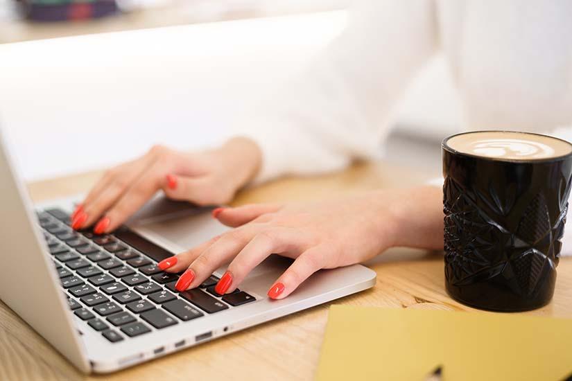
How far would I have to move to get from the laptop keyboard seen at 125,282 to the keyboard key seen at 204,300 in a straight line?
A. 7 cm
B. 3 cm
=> A.
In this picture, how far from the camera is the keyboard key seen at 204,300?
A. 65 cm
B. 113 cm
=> A.
